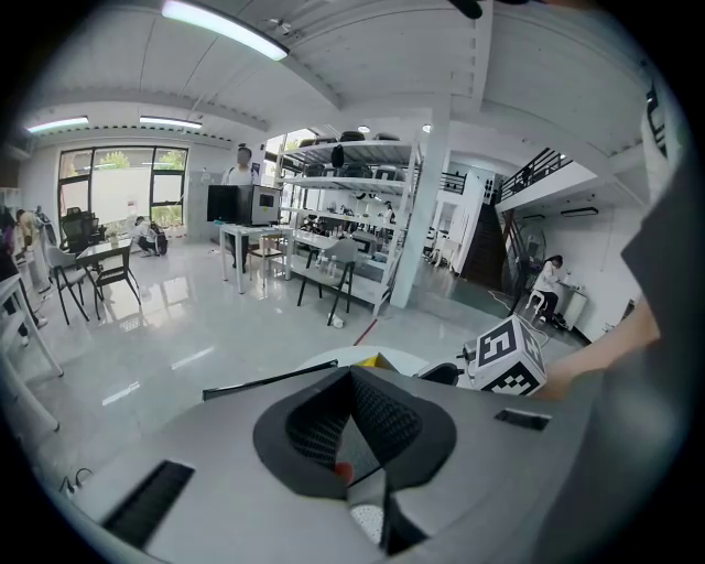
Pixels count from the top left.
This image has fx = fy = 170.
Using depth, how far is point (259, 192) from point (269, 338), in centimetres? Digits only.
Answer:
159
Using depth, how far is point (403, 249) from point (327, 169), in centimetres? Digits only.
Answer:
147
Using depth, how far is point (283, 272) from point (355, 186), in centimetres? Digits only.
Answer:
173
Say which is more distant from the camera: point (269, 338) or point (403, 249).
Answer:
point (403, 249)
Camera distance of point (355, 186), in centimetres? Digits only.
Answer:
201
